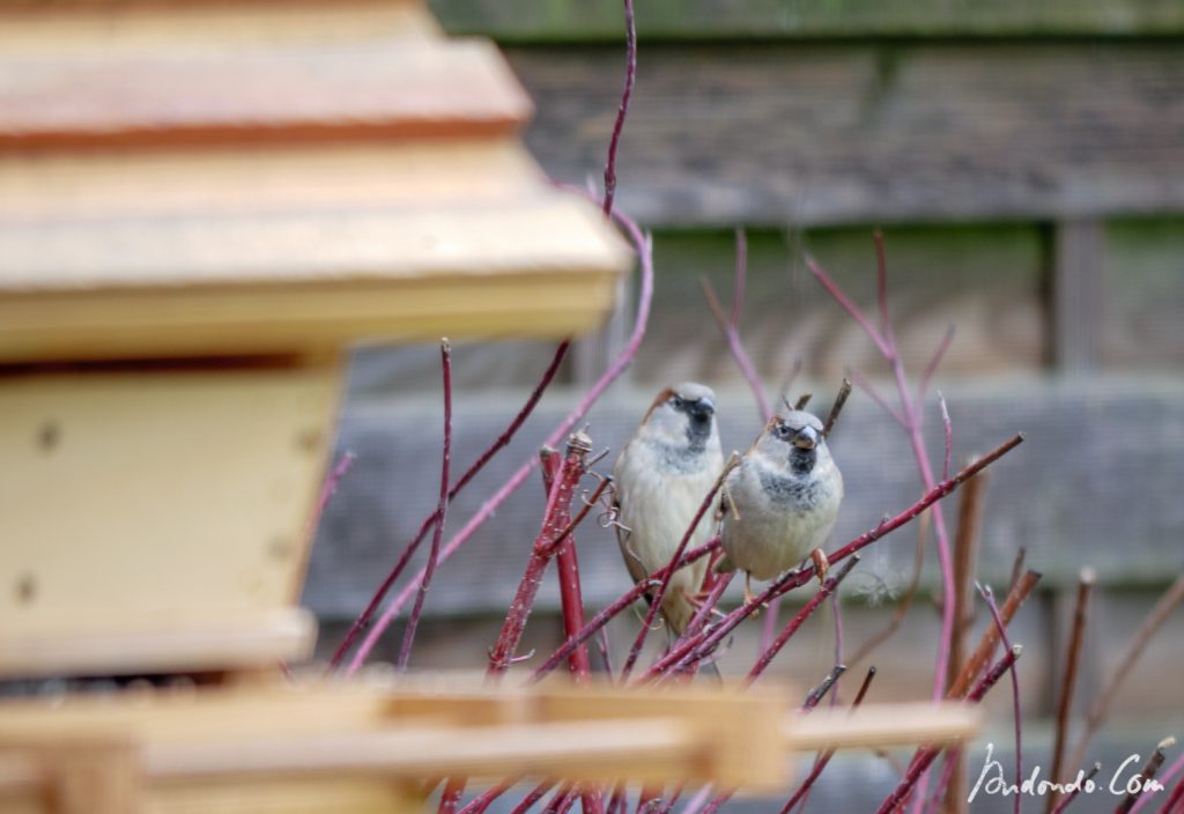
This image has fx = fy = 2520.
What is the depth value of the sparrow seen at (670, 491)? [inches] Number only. 57.1
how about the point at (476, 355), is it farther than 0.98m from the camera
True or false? True
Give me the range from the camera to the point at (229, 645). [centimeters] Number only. 87.4
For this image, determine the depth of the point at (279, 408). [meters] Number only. 0.882
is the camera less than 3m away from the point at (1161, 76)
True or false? True
